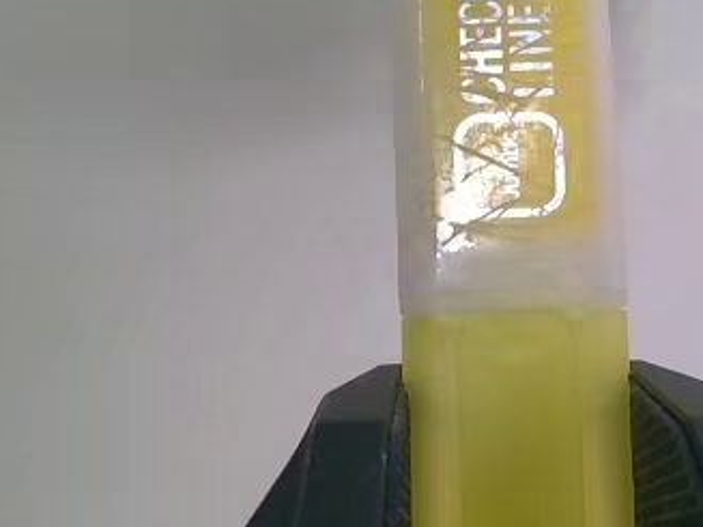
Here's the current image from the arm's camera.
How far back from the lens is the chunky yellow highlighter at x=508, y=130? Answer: ~9.2 cm.
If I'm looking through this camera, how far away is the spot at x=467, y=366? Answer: ~8.8 cm.
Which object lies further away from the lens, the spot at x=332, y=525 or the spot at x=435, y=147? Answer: The spot at x=435, y=147.
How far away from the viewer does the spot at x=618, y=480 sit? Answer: ~8.4 cm.
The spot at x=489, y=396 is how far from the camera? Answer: ~8.7 cm.
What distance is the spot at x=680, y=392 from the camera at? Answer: ~8.1 cm.
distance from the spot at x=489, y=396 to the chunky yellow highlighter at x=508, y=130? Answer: ~2.9 cm.
